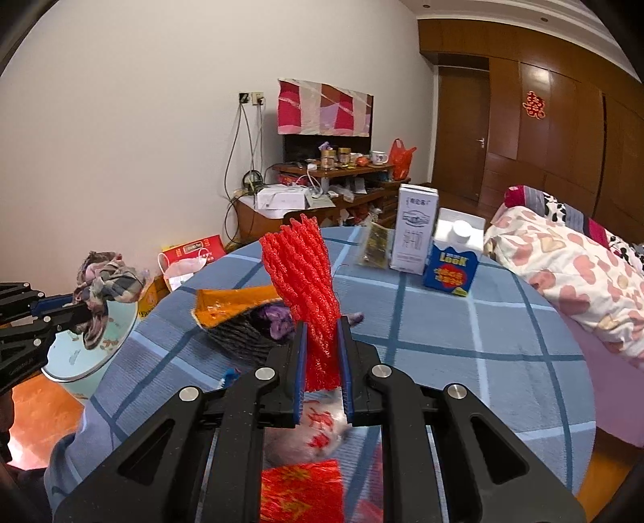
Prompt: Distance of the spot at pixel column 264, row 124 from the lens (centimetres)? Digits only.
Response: 139.8

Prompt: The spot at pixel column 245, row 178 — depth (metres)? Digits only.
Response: 1.463

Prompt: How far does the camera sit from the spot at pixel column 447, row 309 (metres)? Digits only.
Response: 0.294

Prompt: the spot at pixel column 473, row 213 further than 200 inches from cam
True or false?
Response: false

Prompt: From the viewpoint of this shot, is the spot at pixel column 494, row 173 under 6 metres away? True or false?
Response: true

